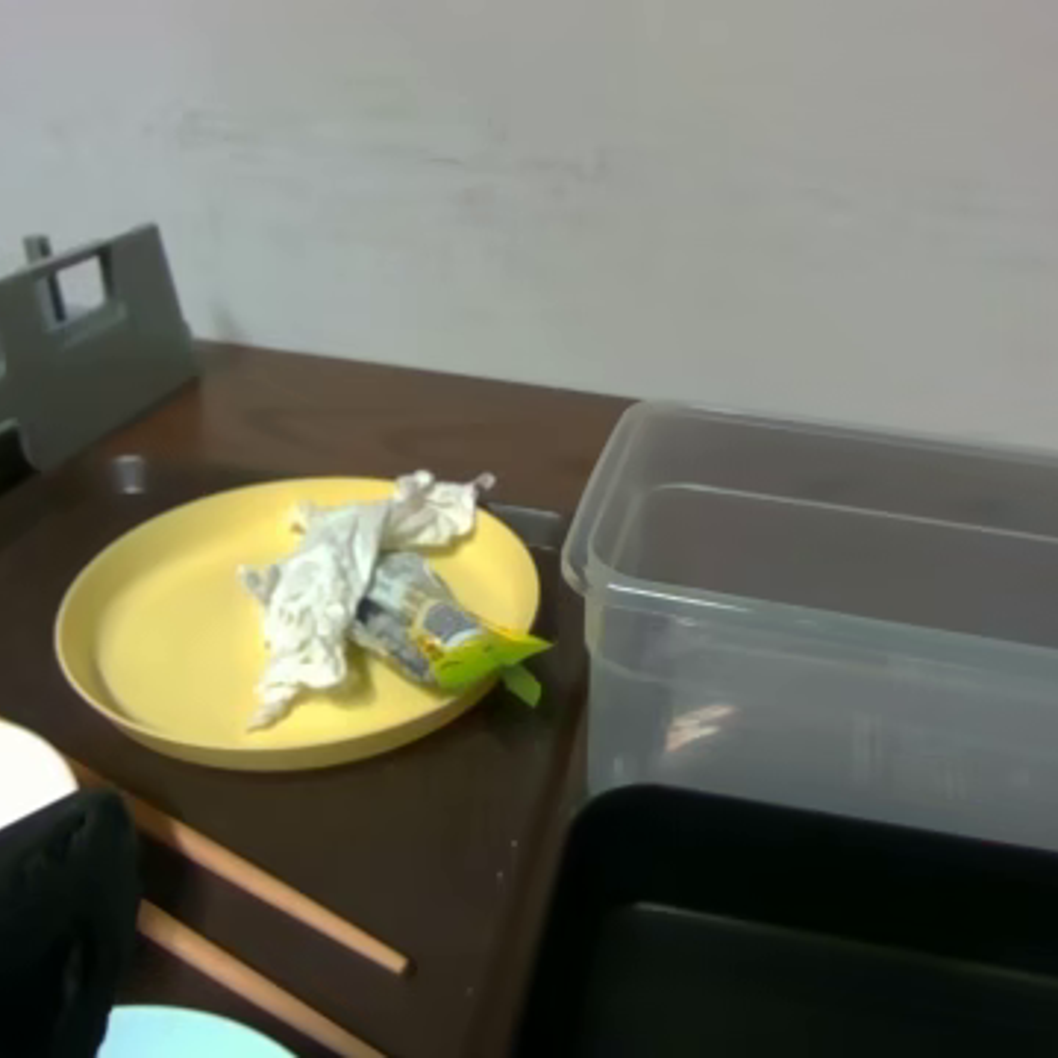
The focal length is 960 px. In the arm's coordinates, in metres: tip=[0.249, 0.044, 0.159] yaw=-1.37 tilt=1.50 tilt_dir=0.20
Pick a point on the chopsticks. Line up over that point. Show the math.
Chopsticks: at (207, 853)
Spot straight below the gripper: below the picture
Gap right in the picture ≈ -0.118 m
Gap up in the picture ≈ 0.141 m
Picture right, in the arm's axes = (cos(yaw), sin(yaw)) = (cos(-1.37), sin(-1.37)) = (0.199, -0.980)
Picture up, in the arm's axes = (-sin(yaw), cos(yaw)) = (0.980, 0.199)
Move = gap right · picture right + gap up · picture up = -0.118 · (0.199, -0.980) + 0.141 · (0.980, 0.199) = (0.115, 0.144) m
New position = tip + move = (0.249, 0.044) + (0.115, 0.144) = (0.364, 0.188) m
Length of the move = √(0.115² + 0.144²) = 0.184 m
Already lined up (within 0.02 m)? 0.184 ≥ 0.02, so no
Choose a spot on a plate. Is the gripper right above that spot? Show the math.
Plate: at (168, 662)
Spot straight below the gripper: below the picture
Gap right in the picture ≈ -0.164 m
Gap up in the picture ≈ 0.229 m
Picture right, in the arm's axes = (cos(yaw), sin(yaw)) = (cos(-1.37), sin(-1.37)) = (0.199, -0.980)
Picture up, in the arm's axes = (-sin(yaw), cos(yaw)) = (0.980, 0.199)
Move = gap right · picture right + gap up · picture up = -0.164 · (0.199, -0.980) + 0.229 · (0.980, 0.199) = (0.192, 0.206) m
New position = tip + move = (0.249, 0.044) + (0.192, 0.206) = (0.441, 0.250) m
Length of the move = √(0.192² + 0.206²) = 0.282 m
Lined up (within 0.02 m)? 0.282 ≥ 0.02, so no
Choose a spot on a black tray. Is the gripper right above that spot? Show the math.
Black tray: at (844, 927)
Spot straight below the gripper: below the picture
Gap right in the picture ≈ 0.076 m
Gap up in the picture ≈ 0.122 m
Picture right, in the arm's axes = (cos(yaw), sin(yaw)) = (cos(-1.37), sin(-1.37)) = (0.199, -0.980)
Picture up, in the arm's axes = (-sin(yaw), cos(yaw)) = (0.980, 0.199)
Move = gap right · picture right + gap up · picture up = 0.076 · (0.199, -0.980) + 0.122 · (0.980, 0.199) = (0.135, -0.050) m
New position = tip + move = (0.249, 0.044) + (0.135, -0.050) = (0.384, -0.006) m
Length of the move = √(0.135² + (-0.050)²) = 0.144 m
Lined up (within 0.02 m)? 0.144 ≥ 0.02, so no
